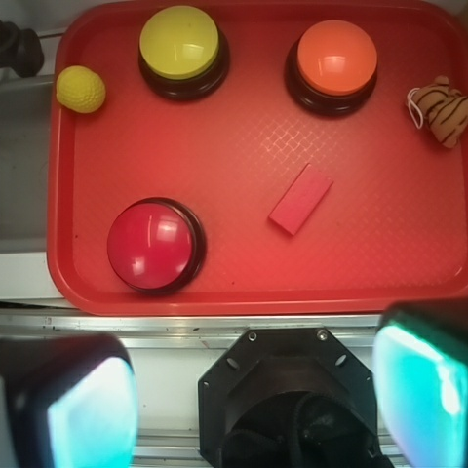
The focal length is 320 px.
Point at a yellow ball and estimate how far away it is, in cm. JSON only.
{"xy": [80, 88], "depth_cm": 27.0}
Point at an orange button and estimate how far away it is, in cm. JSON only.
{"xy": [331, 66], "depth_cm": 26.7}
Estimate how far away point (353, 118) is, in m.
0.301
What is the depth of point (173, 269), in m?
0.266
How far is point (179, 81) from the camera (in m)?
0.278
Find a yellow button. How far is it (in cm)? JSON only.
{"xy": [181, 51], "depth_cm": 26.8}
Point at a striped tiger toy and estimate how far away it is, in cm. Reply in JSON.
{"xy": [443, 110], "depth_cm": 27.1}
